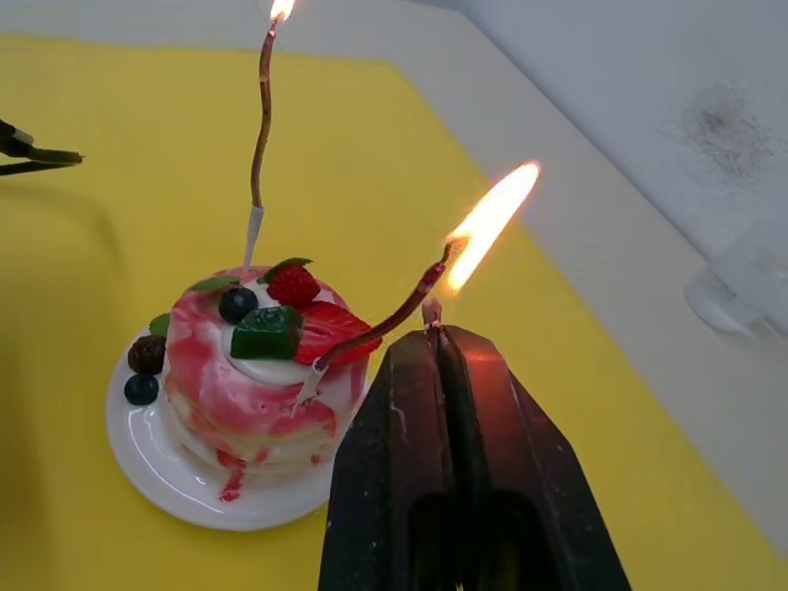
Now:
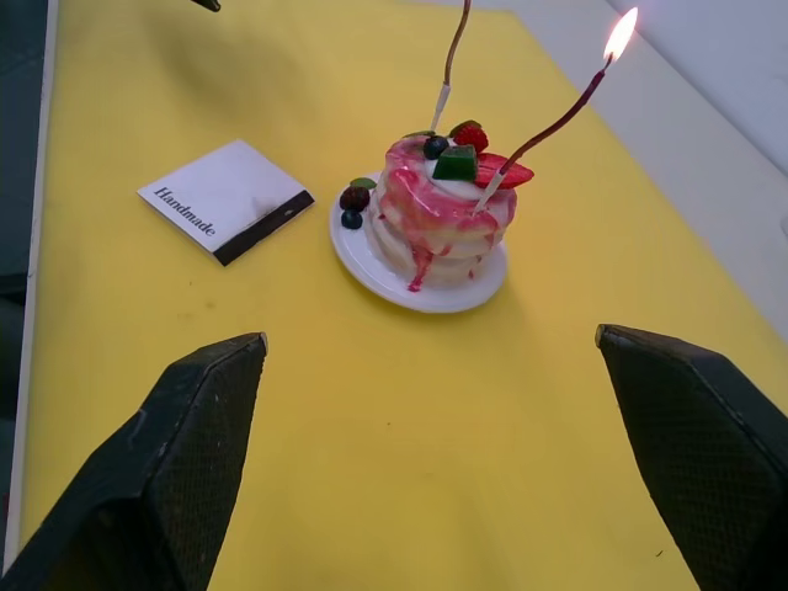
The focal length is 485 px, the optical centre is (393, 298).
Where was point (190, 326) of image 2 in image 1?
out of view
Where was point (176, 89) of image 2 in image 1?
out of view
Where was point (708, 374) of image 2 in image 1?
on the gripper
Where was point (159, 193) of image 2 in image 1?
out of view
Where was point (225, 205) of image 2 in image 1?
out of view
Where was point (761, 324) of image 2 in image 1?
[666, 431]
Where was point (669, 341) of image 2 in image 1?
on the gripper
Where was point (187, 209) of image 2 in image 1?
out of view
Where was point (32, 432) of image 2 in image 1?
out of view
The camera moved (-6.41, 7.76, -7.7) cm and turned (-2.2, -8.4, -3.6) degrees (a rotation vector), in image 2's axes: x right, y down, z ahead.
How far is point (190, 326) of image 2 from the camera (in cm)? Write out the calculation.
In image 1: out of view, so can't triangulate
Estimated depth ≈ 25.1 cm
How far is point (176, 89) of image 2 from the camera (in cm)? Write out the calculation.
In image 1: out of view, so can't triangulate
Estimated depth ≈ 35.6 cm
